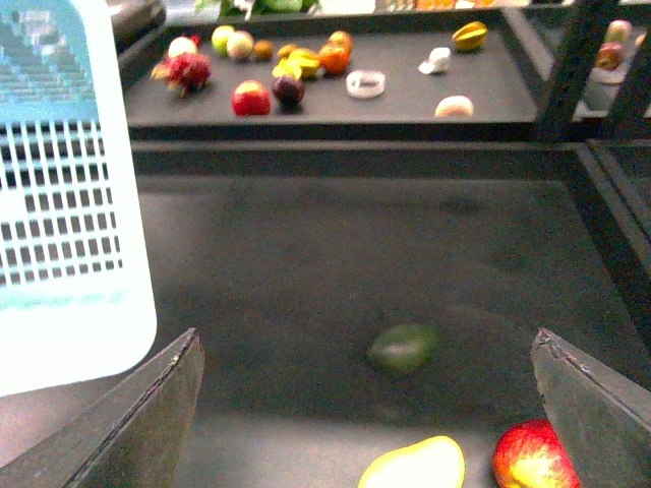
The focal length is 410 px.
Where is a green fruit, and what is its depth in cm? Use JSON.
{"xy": [403, 348], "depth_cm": 48.3}
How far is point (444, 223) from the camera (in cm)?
68.4
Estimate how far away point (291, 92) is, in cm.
99.2
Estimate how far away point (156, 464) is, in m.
0.078
